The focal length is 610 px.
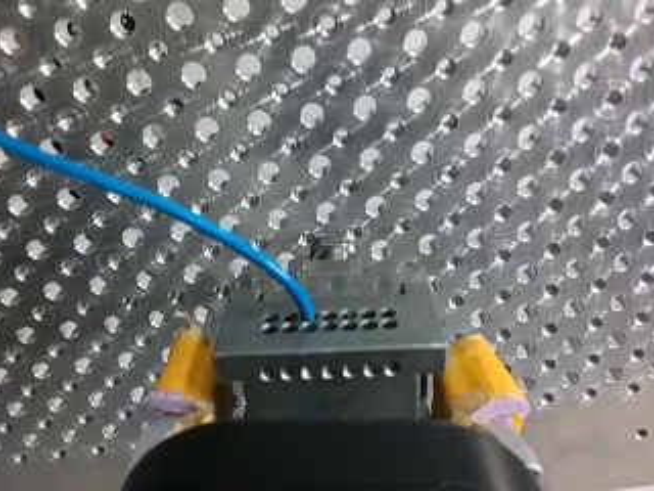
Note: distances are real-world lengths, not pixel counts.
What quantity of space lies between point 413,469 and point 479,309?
0.20 meters

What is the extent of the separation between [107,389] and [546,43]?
23.7 cm

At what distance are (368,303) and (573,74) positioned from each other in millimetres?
152

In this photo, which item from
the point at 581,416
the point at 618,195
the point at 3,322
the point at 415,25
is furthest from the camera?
the point at 581,416

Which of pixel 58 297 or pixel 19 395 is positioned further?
pixel 19 395

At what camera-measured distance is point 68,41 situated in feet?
0.72

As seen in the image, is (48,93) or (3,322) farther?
(3,322)

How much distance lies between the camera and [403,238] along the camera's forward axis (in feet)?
0.83

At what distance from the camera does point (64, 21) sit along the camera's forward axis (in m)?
0.22

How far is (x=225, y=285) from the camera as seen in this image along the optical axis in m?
0.26

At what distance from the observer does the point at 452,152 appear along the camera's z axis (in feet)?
0.78

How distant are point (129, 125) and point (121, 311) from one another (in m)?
0.08

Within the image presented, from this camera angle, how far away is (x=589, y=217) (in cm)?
25.1

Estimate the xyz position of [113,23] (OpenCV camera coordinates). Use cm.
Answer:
(-7.4, -7.7, 21.6)

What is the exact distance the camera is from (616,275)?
0.26 metres

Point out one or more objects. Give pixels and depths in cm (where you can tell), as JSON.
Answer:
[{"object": "blue cable", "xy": [95, 181]}, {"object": "grey connector", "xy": [330, 342], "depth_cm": 11.0}]

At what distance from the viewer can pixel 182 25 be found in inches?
8.53

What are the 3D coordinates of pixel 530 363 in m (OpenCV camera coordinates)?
(0.094, 0.054, 0.282)
